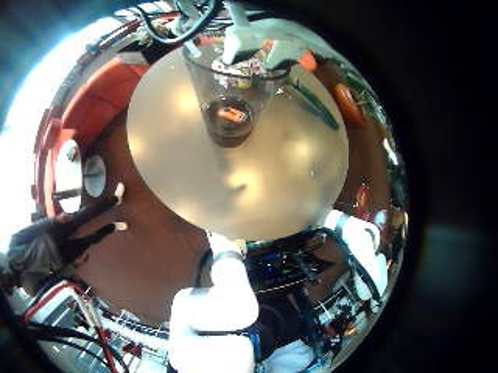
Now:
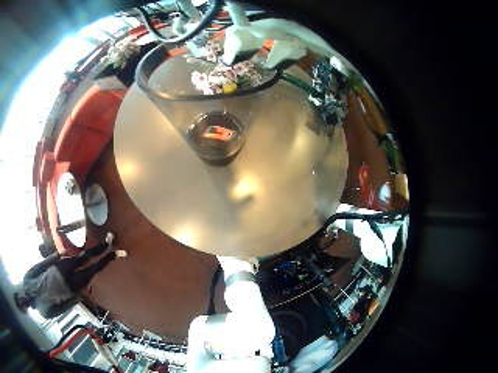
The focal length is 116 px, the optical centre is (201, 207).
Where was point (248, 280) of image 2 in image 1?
[235, 258]
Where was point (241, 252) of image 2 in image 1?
[233, 233]
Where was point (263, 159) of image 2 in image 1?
[267, 151]
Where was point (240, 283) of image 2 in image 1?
[228, 260]
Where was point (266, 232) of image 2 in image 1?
[259, 218]
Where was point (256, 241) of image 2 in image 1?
[247, 225]
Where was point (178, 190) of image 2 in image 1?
[183, 165]
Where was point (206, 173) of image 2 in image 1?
[213, 151]
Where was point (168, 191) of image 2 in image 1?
[174, 165]
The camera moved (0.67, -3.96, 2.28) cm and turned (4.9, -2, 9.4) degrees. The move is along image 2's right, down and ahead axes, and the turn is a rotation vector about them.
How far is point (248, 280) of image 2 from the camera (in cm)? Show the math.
Match in image 1: (235, 258)
Lens distortion: too large to triangulate
Estimated depth ≈ 25.4 cm
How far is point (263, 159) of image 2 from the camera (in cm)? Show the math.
Match in image 1: (267, 151)
Lens distortion: too large to triangulate
Estimated depth ≈ 27.5 cm
